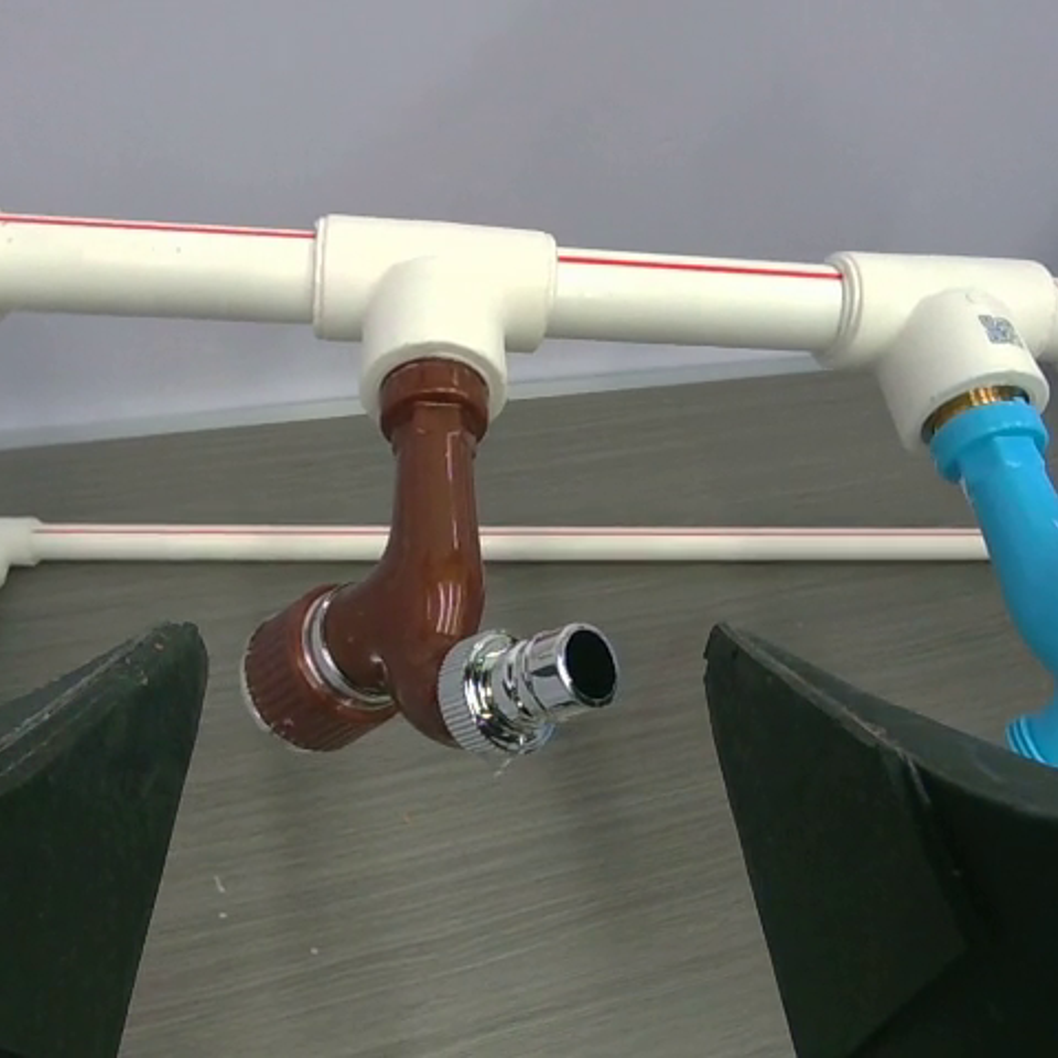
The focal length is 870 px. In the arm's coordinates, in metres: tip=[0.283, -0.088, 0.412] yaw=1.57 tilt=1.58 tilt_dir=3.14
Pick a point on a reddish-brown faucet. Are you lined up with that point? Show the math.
Reddish-brown faucet: at (351, 655)
Spot straight below the gripper: (451, 660)
Error right in the picture ≈ -0.020 m
Error up in the picture ≈ 0.019 m
Picture right, in the arm's axes = (cos(yaw), sin(yaw)) = (cos(1.57), sin(1.57)) = (0.001, 1.000)
Picture up, in the arm's axes = (-sin(yaw), cos(yaw)) = (-1.000, 0.001)
Move = error right · picture right + error up · picture up = -0.020 · (0.001, 1.000) + 0.019 · (-1.000, 0.001) = (-0.019, -0.020) m
Goal = tip + move = (0.283, -0.088) + (-0.019, -0.020) = (0.264, -0.108) m
Length of the move = √((-0.019)² + (-0.020)²) = 0.028 m
Lined up (within 0.02 m)? 0.028 ≥ 0.02, so no
